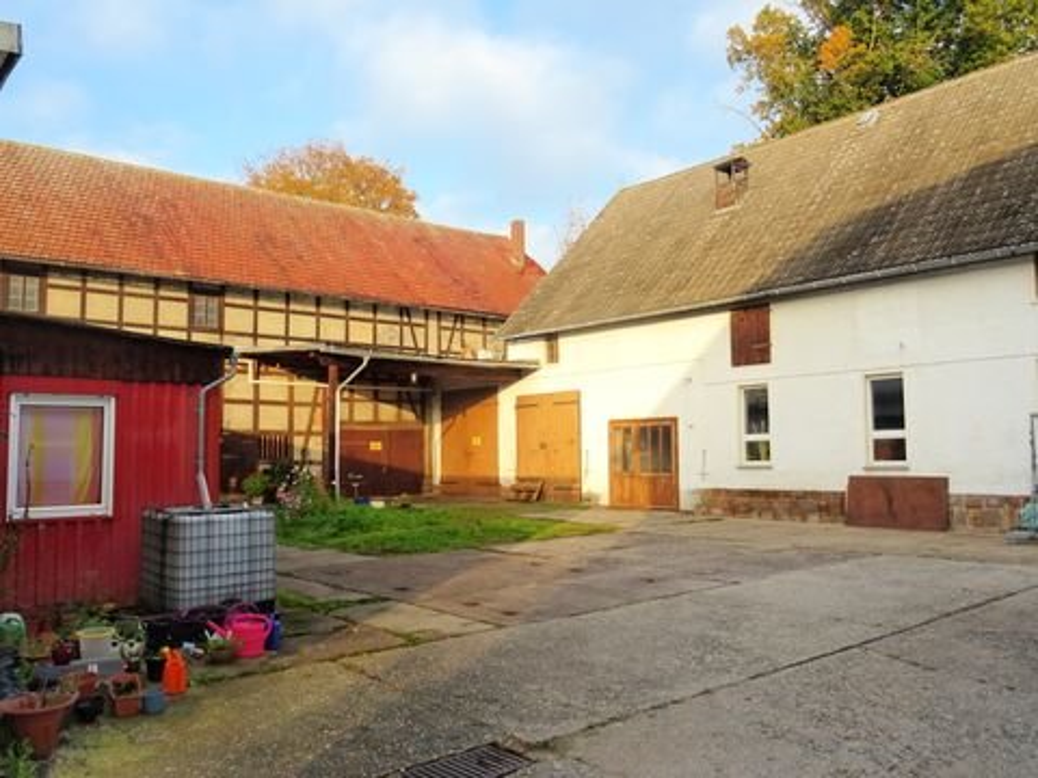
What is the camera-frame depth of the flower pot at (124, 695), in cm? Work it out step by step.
Edges: (126, 672), (126, 717)
Actual span parallel to the image plane ≈ 25.6 cm
Span in pixels = 717 - 672 = 45 px
Focal length ≈ 880 px
Depth = focal length · actual span / span in pixels = 880 · 25.6 / 45 = 500.6 cm
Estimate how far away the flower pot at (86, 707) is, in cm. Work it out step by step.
Edges: (72, 709), (104, 709)
Actual span parallel to the image plane ≈ 17.0 cm
Span in pixels = 104 - 72 = 32 px
Depth = focal length · actual span / span in pixels = 880 · 17.0 / 32 = 467.5 cm
